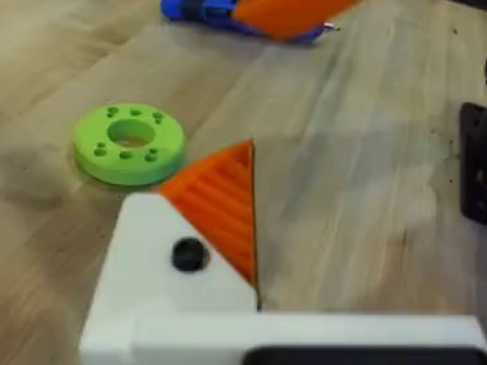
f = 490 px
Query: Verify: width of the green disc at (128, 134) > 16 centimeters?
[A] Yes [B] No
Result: [B] No
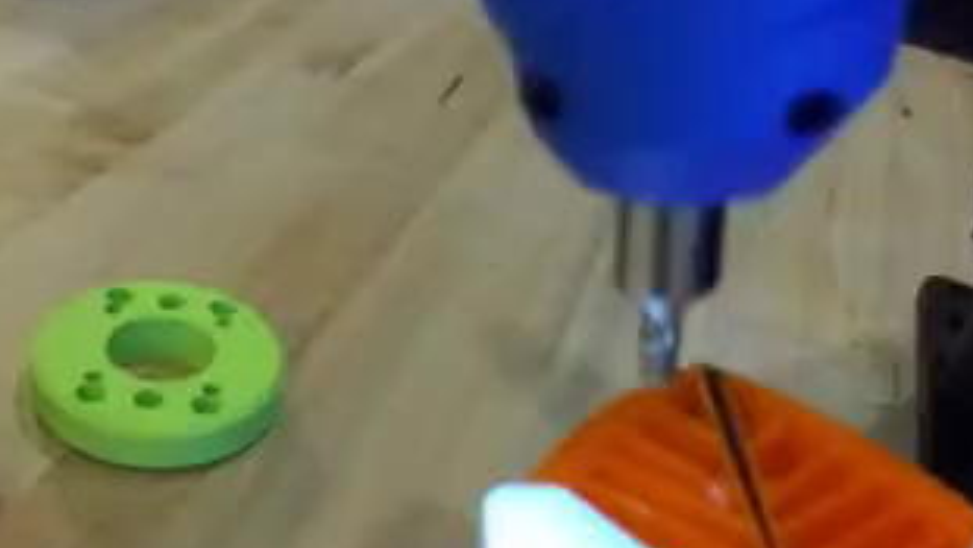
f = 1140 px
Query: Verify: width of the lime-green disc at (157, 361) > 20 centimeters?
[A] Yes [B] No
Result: [B] No
